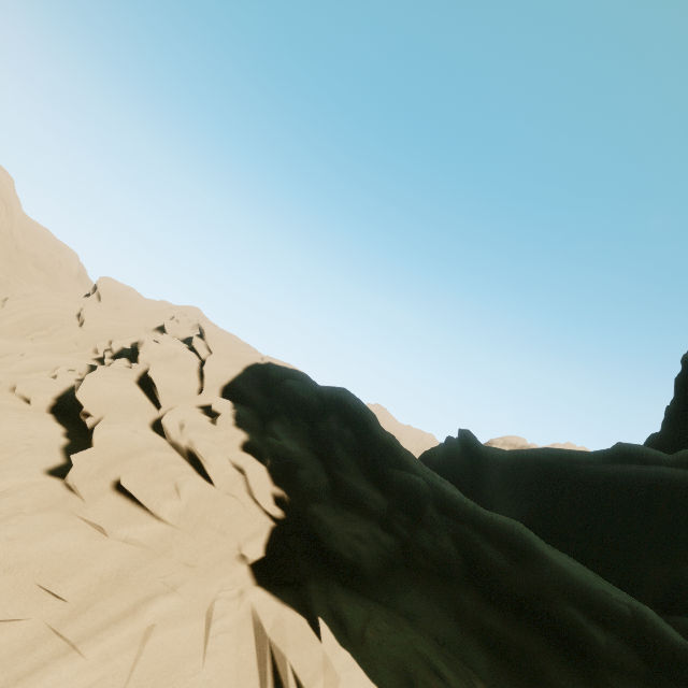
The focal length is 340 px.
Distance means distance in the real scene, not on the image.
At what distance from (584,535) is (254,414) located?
13451 millimetres

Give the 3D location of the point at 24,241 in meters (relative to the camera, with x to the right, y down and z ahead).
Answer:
(-37.01, -11.88, 39.81)

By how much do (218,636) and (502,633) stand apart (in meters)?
5.46

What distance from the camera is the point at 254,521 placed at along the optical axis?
6.64 meters

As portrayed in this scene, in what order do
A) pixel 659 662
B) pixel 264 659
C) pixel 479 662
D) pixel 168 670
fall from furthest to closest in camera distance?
pixel 659 662, pixel 479 662, pixel 264 659, pixel 168 670

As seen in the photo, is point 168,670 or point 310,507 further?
point 310,507

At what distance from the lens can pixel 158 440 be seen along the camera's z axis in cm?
683

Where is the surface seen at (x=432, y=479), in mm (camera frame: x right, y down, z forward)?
(2639, 4046, 10234)

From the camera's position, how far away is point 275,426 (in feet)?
27.7

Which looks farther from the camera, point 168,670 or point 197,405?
point 197,405

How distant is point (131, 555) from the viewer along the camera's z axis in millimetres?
5242

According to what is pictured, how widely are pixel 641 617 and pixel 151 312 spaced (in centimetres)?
1987

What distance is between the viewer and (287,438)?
322 inches

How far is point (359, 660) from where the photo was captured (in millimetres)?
4684

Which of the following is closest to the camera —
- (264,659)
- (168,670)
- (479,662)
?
(168,670)

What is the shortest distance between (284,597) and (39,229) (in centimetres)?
5413

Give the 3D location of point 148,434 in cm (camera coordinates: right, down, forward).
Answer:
(-388, 181, 684)

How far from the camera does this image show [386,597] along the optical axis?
6574mm

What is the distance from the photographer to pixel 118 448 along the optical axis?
19.9 ft

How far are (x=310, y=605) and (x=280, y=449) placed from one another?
9.45 ft

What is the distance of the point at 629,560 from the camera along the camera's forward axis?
38.8 ft

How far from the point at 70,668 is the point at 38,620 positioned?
2.43ft

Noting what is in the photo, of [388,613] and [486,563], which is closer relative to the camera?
[388,613]
